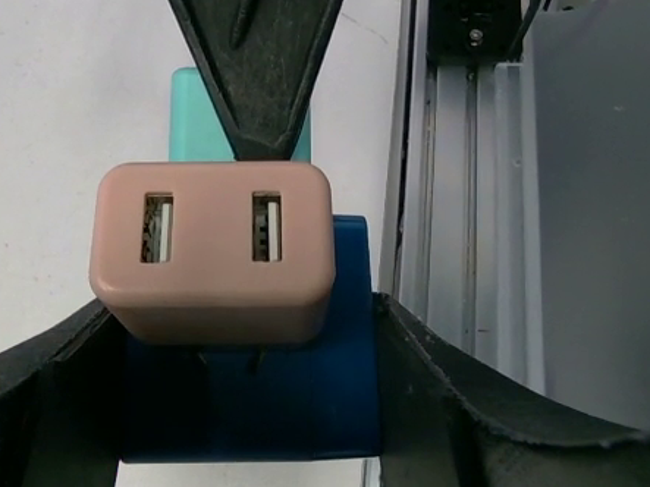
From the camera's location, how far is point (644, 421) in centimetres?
33.8

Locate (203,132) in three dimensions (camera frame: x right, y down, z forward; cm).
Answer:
(-3.4, -3.1, 15.9)

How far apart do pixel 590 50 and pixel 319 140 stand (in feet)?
0.696

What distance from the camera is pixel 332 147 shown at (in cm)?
42.7

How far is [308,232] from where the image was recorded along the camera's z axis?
9.4cm

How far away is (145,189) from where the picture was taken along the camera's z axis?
0.093 metres

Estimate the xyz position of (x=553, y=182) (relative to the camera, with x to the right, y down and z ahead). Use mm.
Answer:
(154, -41, 399)

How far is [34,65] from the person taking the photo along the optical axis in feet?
1.601

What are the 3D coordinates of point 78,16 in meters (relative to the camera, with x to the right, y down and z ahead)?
(-0.227, -0.209, 0.506)

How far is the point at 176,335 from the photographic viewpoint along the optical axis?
10.8cm

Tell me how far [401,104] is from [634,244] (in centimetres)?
18.5

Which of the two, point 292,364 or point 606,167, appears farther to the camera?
point 606,167

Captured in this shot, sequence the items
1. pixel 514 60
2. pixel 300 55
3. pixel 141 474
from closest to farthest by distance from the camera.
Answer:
1. pixel 300 55
2. pixel 141 474
3. pixel 514 60

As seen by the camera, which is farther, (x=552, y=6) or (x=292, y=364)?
(x=552, y=6)

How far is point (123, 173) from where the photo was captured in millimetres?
94

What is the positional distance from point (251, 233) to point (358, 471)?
285mm

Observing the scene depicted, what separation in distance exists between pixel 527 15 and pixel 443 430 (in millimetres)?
409

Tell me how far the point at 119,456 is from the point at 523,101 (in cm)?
38.7

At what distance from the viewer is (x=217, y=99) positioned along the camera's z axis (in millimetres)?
153

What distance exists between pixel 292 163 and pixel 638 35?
43.8 cm

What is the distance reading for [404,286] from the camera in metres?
0.381

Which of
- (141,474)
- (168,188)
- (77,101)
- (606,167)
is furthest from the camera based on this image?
(77,101)
